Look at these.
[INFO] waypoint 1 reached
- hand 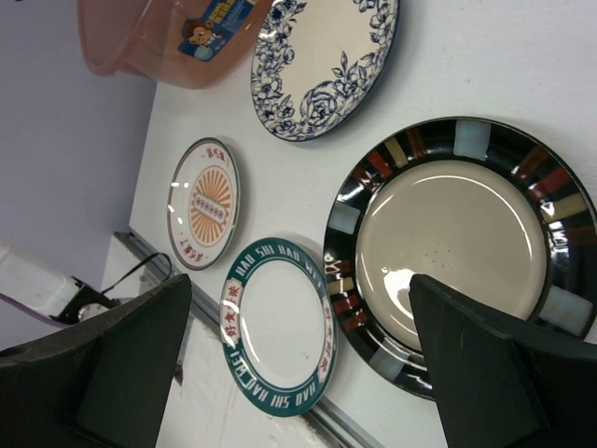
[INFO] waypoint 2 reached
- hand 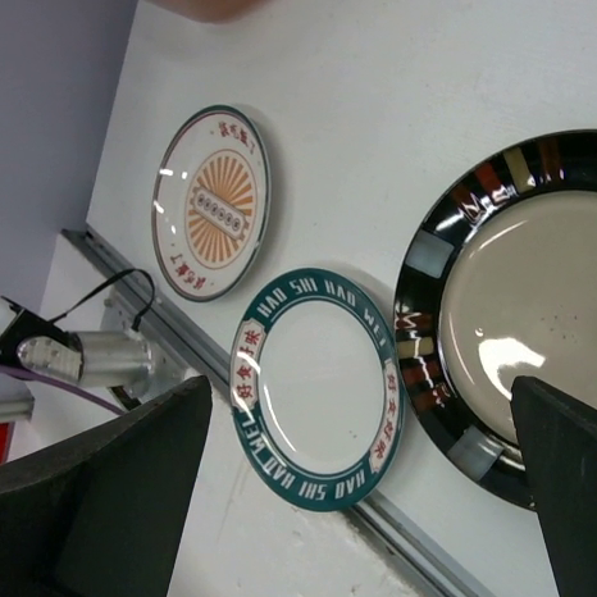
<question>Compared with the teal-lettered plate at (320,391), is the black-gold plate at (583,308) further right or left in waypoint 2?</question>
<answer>right</answer>
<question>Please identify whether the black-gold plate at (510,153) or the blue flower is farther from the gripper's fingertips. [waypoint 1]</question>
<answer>the blue flower</answer>
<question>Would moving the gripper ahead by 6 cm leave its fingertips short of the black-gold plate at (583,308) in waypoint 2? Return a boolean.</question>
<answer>true</answer>
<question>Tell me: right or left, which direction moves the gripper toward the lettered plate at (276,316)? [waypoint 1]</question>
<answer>left</answer>
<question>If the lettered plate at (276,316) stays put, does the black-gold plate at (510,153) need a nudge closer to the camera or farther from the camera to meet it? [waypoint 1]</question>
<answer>farther</answer>
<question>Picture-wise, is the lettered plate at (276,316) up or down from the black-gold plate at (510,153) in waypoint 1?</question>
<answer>down</answer>
